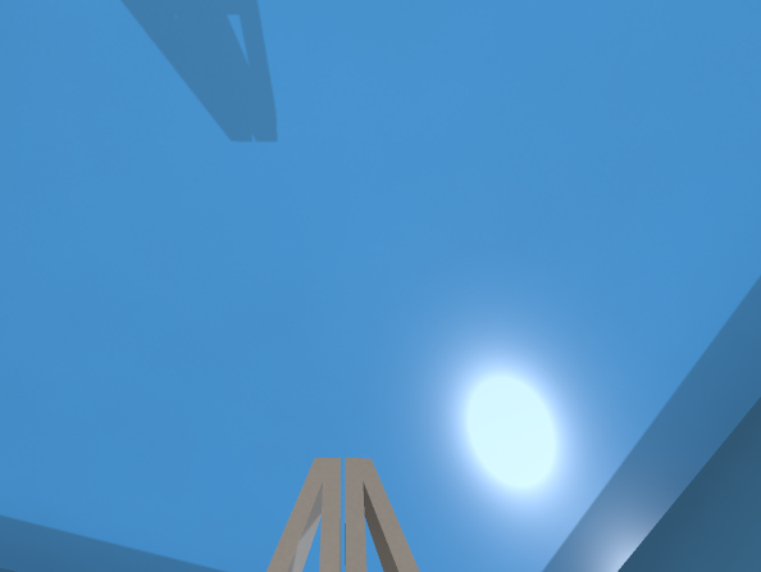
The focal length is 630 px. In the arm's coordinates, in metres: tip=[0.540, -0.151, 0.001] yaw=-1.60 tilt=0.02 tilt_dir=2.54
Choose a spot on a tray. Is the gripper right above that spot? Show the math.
Tray: pixel (331, 266)
Spot straight below the gripper: (344, 318)
Gap right in the picture: about -0.003 m
Gap up in the picture: about 0.014 m
Picture right, in the arm's axes = (cos(yaw), sin(yaw)) = (cos(-1.60), sin(-1.60)) = (-0.029, -1.000)
Picture up, in the arm's axes = (-sin(yaw), cos(yaw)) = (1.000, -0.029)
Move = gap right * picture right + gap up * picture up = -0.003 * (-0.029, -1.000) + 0.014 * (1.000, -0.029) = (0.014, 0.003) m
Target = tip + move = (0.540, -0.151) + (0.014, 0.003) = (0.554, -0.148) m
Length of the move = sqrt(0.014^2 + 0.003^2) = 0.014 m
Lined up (within 0.02 m)? 0.014 < 0.02, so yes
